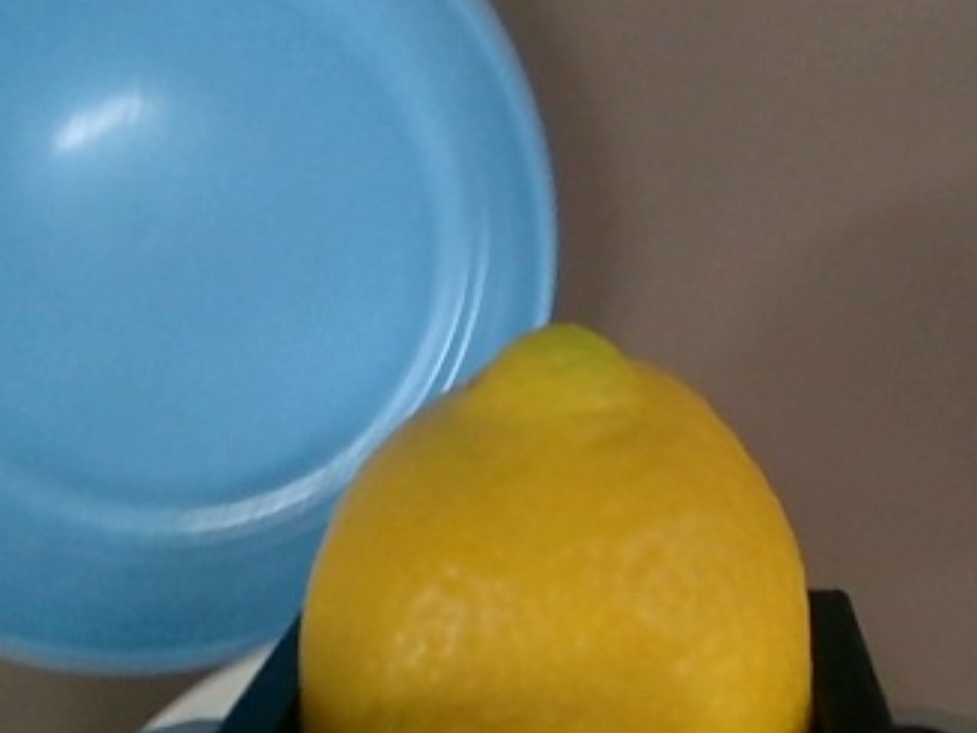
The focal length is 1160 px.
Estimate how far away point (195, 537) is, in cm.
27.1
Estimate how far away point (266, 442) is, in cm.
27.5
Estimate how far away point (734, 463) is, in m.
0.136
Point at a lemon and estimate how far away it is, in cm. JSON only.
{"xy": [555, 627], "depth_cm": 11.4}
